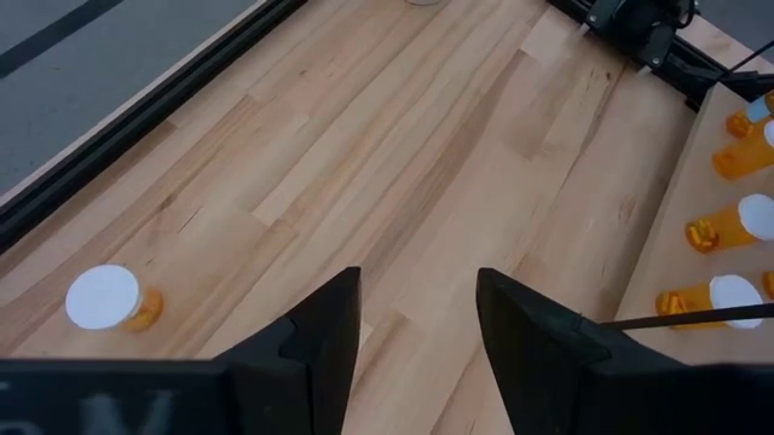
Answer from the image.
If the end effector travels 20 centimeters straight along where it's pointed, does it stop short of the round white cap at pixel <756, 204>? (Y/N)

Y

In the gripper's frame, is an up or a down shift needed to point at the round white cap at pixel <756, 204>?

Down.

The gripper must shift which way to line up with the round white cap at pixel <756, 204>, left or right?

Right.

